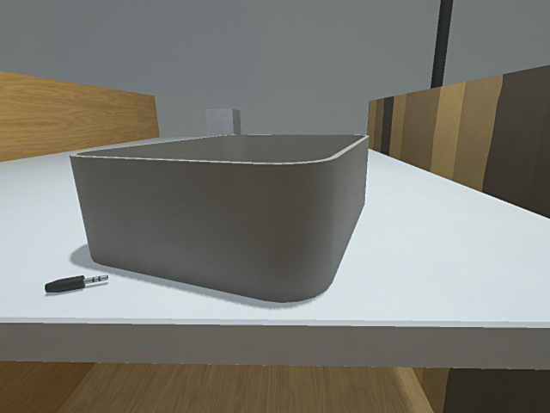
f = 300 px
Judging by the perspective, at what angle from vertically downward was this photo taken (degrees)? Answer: 74
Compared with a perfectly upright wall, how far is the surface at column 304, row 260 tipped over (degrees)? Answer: 0
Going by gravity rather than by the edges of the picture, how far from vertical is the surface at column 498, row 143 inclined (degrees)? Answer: 0
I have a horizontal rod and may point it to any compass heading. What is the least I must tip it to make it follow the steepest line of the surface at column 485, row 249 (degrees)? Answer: 0
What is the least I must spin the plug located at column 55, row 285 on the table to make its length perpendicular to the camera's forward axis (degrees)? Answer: 20
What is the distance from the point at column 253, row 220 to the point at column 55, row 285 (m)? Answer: 0.132
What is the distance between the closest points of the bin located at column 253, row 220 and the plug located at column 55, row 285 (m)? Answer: 0.016
